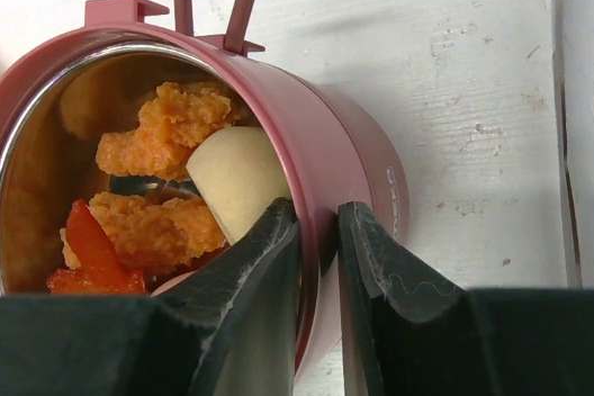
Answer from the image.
Input: On which side, left or right, of the fingers is the round maroon steel-lined lunch-box tier located at (25, 155)?
Output: left
Input: fingertips to the round maroon steel-lined lunch-box tier located at (25, 155), forward component along the gripper's axis only?
Output: 3.7 centimetres
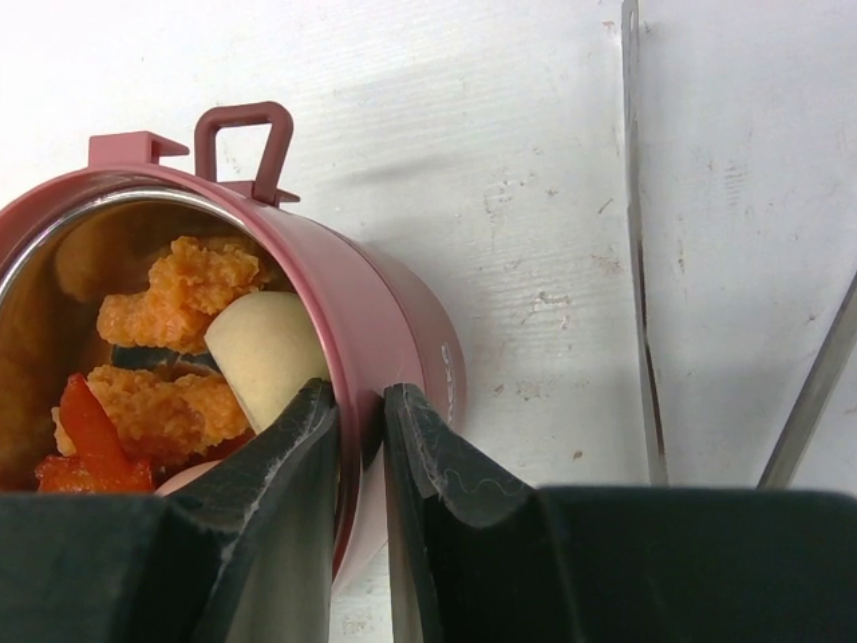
Input: On which side, left or right, of the fingers is the round maroon steel-lined lunch-box tier located at (74, 235)?
Output: left
Input: fingertips to the round maroon steel-lined lunch-box tier located at (74, 235), forward component along the gripper's axis only?
Output: 5.9 centimetres
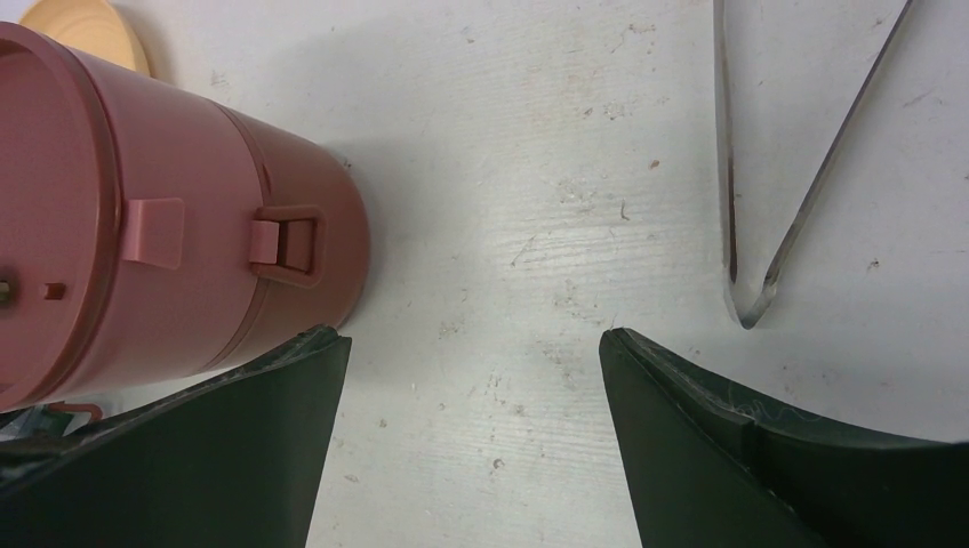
Input: On which side, left or right, of the fingers is the lid located at (58, 171)?
Output: left
Input: fingertips to the lid located at (58, 171), forward component along the gripper's axis only?
Output: 6.1 centimetres
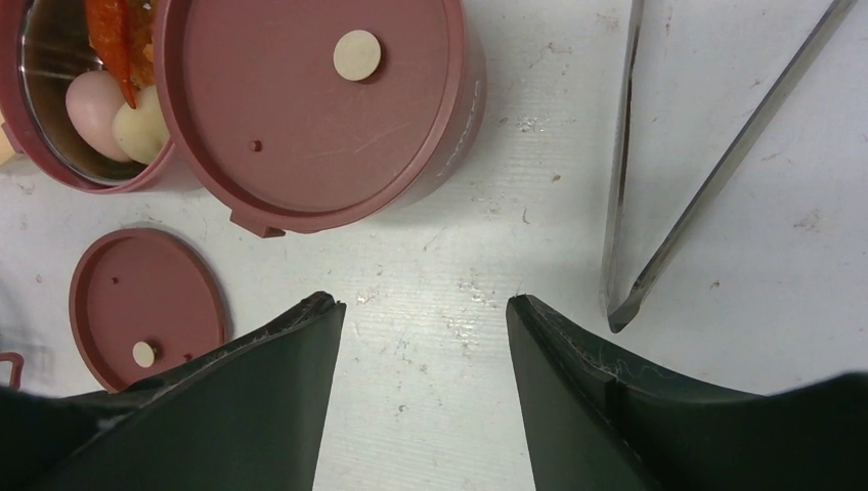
Input: On which side, left or right, of the fingers is the round maroon steel-lined lunch-box tier located at (323, 118)?
Output: left
Input: fingertips to the round maroon steel-lined lunch-box tier located at (323, 118), forward component along the gripper's axis only?
Output: 8.6 centimetres
